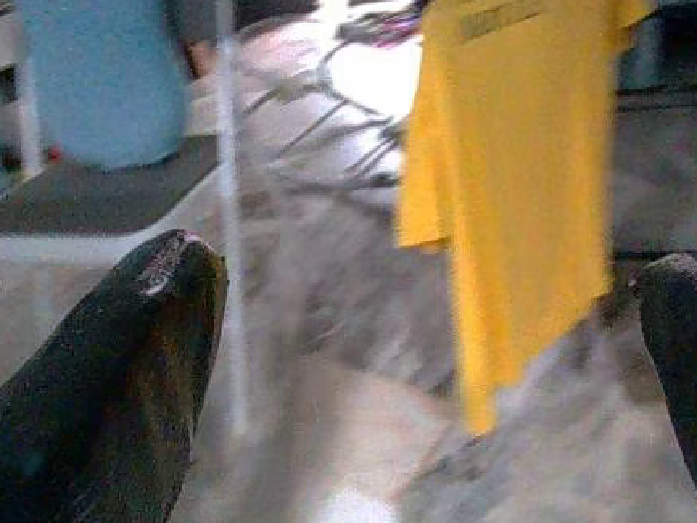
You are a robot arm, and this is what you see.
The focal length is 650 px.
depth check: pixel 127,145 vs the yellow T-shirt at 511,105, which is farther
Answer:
pixel 127,145
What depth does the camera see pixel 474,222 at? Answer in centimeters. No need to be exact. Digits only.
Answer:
68
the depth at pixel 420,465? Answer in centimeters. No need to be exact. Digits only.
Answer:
98
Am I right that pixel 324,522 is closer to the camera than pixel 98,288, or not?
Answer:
no
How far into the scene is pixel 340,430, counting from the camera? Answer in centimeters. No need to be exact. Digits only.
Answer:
106
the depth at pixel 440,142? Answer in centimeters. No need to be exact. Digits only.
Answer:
63
